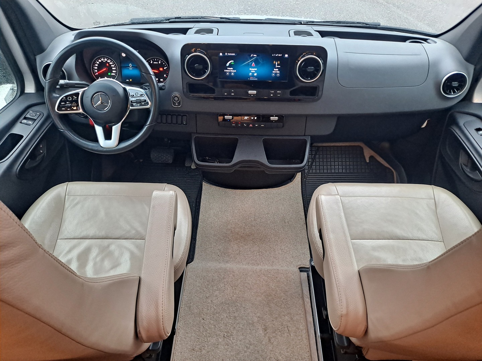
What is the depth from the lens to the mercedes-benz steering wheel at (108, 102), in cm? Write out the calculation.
Opposite edges: (102, 37), (102, 154)
Actual size across the view ≈ 39.7 cm
Size in pixels = 154 - 37 = 117 px
Focal length ≈ 350 px
Depth = focal length × actual size / size in pixels = 350 × 39.7 / 117 = 118.8 cm
